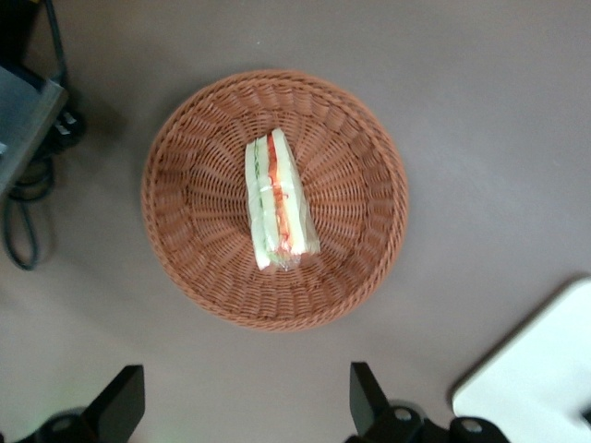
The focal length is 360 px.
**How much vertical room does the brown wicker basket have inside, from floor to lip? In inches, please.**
1.6 inches.

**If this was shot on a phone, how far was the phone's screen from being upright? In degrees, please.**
74°.

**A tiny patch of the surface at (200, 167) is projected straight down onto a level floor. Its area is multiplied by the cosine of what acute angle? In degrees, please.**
3°.

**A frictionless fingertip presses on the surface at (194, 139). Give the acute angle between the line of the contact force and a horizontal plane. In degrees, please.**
32°.

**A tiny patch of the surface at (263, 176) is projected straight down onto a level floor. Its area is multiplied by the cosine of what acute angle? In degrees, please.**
50°.

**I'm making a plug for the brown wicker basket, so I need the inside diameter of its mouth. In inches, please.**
10.9 inches.

